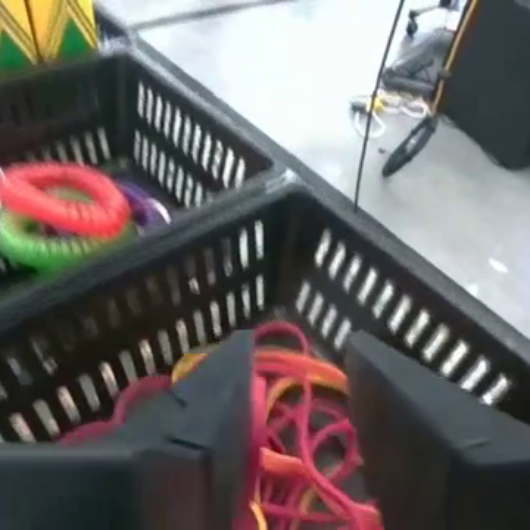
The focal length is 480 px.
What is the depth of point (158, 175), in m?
0.226
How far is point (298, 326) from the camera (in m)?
0.185
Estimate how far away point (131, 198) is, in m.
0.207
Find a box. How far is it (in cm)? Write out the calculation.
Location: (71, 28)
Endpoints: (34, 31), (95, 23)
Apparent size = √((95 - 34)² + (31 - 23)²) = 62 px
Actual size ≈ 2.7 cm
Distance from the camera = focal length × actual size / apparent size = 480 × 2.7 / 62 = 20.9 cm
